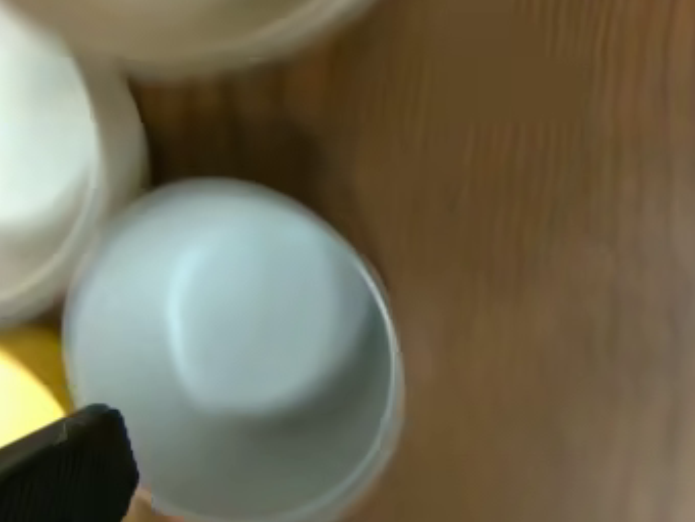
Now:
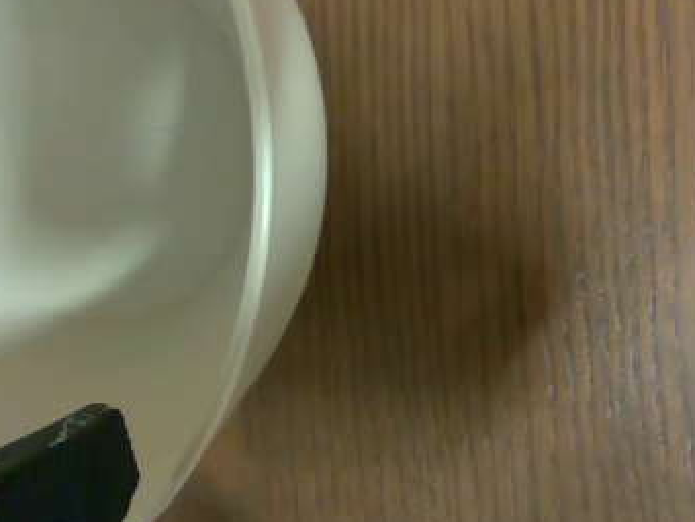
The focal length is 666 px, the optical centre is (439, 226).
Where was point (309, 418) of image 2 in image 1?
[374, 72]
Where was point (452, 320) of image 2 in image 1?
[483, 14]
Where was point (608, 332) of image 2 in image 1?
[579, 33]
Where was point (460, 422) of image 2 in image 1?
[475, 84]
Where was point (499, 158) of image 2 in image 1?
out of view
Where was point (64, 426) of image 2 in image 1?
on the gripper
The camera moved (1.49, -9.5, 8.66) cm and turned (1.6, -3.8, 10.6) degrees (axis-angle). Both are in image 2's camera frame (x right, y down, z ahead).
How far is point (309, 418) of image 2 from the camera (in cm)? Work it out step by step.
Match in image 1: (374, 72)
Lens distortion: small
Corrected for the turn = (374, 72) rotated by (-1.6, 3.8, -10.6) degrees = (393, 103)
Parallax in y = 103 - 418 = -315 px
Pixels from centre = 103 - 226 = -123 px
Depth = (focal length * move down - pixels from centre * move ahead) / parallax = (666 * (-9.5) - (-123) * 8.66) / (-315) = (-6327 - (-1065.18)) / (-315) = -5261.82 / (-315) = 16.7 cm
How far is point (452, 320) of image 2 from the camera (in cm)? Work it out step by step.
Match in image 1: (483, 14)
Lens distortion: small
Corrected for the turn = (483, 14) rotated by (-1.6, 3.8, -10.6) degrees = (489, 25)
Parallax in y = 25 - 320 = -295 px
Pixels from centre = 25 - 226 = -201 px
Depth = (focal length * move down - pixels from centre * move ahead) / parallax = (666 * (-9.5) - (-201) * 8.66) / (-295) = (-6327 - (-1740.66)) / (-295) = -4586.34 / (-295) = 15.5 cm
